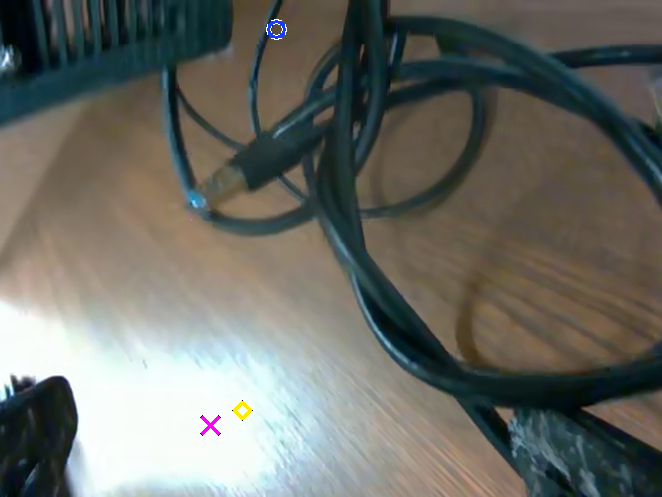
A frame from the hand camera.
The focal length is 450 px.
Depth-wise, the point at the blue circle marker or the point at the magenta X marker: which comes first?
point at the magenta X marker
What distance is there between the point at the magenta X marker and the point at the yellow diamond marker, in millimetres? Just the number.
31
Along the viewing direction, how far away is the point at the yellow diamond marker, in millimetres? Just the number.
289
